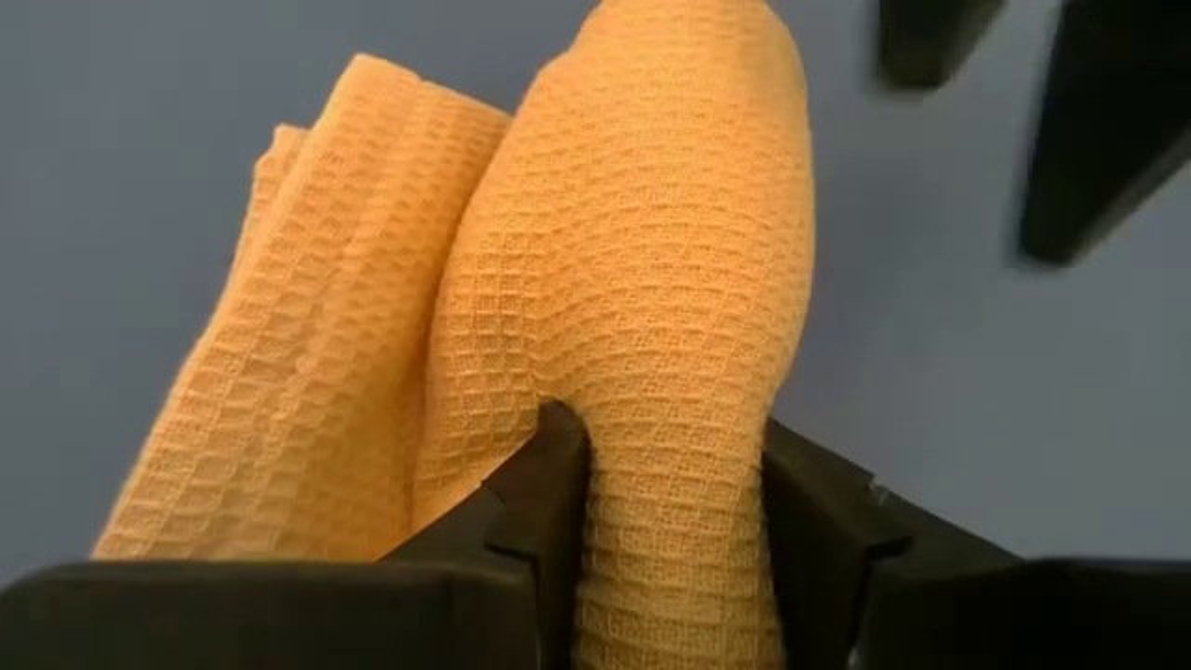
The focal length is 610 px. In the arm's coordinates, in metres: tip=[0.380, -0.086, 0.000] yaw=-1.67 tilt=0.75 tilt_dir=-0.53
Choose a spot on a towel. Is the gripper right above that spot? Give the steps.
Towel: pixel (633, 280)
Spot straight below the gripper: (656, 448)
Error right in the image ≈ -0.015 m
Error up in the image ≈ 0.020 m
Image right, in the arm's axes = (cos(yaw), sin(yaw)) = (cos(-1.67), sin(-1.67)) = (-0.099, -0.995)
Image up, in the arm's axes = (-sin(yaw), cos(yaw)) = (0.995, -0.099)
Move = error right × image right + error up × image up = -0.015 × (-0.099, -0.995) + 0.020 × (0.995, -0.099) = (0.021, 0.013) m
Goal = tip + move = (0.380, -0.086) + (0.021, 0.013) = (0.401, -0.073) m
Length of the move = √(0.021² + 0.013²) = 0.025 m
Lined up (within 0.02 m)? 0.025 ≥ 0.02, so no
